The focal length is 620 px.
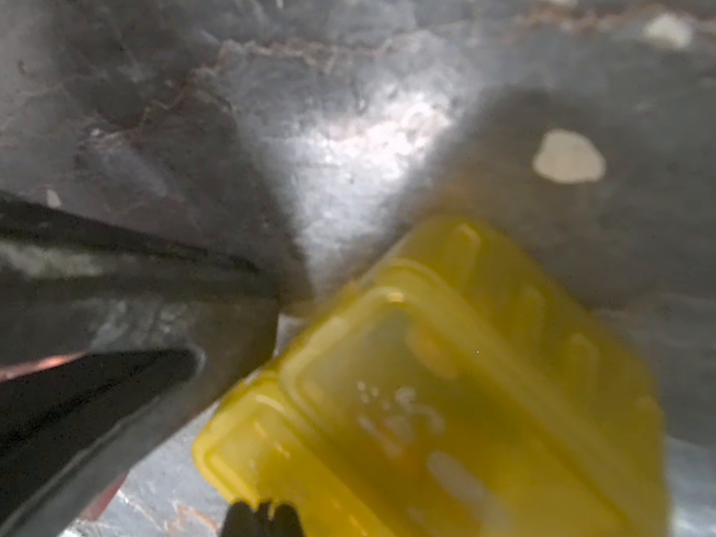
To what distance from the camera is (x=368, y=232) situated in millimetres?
98

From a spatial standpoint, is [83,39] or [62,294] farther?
[83,39]

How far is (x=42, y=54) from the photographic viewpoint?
4.04 inches

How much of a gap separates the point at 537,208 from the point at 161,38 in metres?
0.061

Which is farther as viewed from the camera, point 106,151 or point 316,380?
point 106,151

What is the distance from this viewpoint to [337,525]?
0.095 m

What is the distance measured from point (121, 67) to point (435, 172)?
55mm

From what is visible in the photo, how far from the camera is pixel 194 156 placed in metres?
0.103

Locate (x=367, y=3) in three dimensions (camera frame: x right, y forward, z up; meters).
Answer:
(0.001, 0.078, 0.032)

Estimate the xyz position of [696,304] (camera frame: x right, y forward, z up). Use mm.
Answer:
(42, 86, -3)

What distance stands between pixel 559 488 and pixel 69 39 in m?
0.097

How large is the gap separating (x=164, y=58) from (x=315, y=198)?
32mm

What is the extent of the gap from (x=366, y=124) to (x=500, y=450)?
0.043m

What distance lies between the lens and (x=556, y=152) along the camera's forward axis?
81 millimetres

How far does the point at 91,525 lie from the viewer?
20.2cm

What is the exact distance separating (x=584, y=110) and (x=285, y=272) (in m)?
0.055

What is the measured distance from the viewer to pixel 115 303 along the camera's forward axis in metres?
0.078

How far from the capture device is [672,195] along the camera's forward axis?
0.079 m

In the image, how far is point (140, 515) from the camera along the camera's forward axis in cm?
18.3

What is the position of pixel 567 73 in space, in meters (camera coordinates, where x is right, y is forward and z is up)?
(0.024, 0.075, 0.022)
